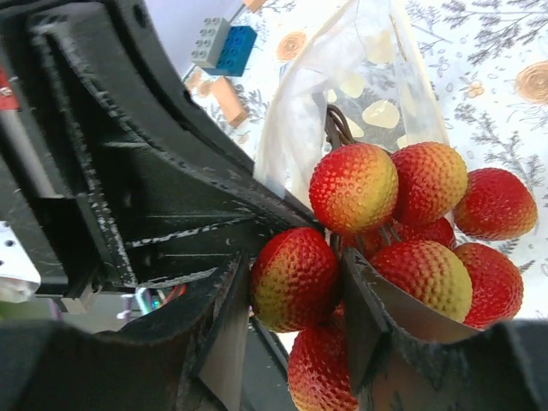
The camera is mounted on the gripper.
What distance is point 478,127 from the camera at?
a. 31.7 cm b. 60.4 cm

a

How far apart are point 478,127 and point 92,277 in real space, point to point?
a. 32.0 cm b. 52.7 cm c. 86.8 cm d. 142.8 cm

a

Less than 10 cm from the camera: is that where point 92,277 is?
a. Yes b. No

b

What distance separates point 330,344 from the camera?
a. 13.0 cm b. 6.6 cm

a

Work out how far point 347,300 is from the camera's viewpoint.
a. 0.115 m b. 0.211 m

a

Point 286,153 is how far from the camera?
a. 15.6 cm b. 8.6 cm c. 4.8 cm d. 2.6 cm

a

